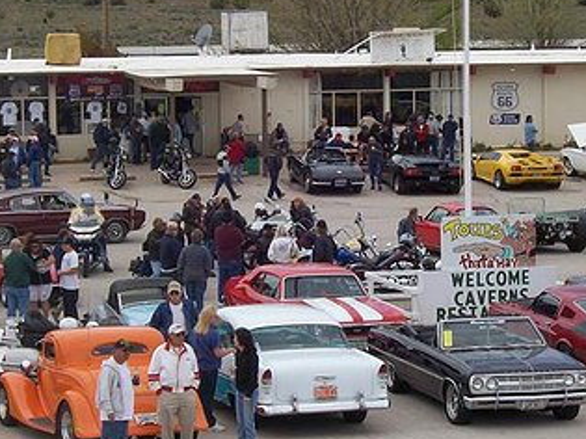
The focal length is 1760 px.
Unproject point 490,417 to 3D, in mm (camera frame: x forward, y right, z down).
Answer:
(20399, 2284, 2295)

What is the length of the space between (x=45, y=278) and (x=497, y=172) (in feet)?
71.3

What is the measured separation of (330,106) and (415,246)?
22678 mm

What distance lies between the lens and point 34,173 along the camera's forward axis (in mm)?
43341

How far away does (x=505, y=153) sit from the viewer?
4533 centimetres

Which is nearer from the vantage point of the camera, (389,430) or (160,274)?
(389,430)

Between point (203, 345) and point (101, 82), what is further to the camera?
point (101, 82)

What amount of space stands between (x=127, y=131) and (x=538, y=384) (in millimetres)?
30841

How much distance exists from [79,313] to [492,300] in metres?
6.25

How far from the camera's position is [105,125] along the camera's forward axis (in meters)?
48.3

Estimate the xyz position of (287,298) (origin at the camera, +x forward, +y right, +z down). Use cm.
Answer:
(2401, -8, 108)

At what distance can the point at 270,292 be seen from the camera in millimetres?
24291

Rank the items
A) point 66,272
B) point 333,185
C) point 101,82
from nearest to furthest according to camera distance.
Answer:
point 66,272, point 333,185, point 101,82

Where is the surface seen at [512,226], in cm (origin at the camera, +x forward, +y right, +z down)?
(2661, 332, 10)

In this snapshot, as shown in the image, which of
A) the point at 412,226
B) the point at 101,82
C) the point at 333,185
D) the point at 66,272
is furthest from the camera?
the point at 101,82

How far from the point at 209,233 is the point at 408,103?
25.8 metres

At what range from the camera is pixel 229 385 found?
65.2ft

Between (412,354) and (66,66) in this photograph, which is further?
(66,66)

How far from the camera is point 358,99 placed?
53591mm

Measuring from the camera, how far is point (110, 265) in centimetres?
3277

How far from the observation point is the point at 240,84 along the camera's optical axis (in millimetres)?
50858

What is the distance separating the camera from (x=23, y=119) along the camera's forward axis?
5086cm

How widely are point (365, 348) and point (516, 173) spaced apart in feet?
74.8
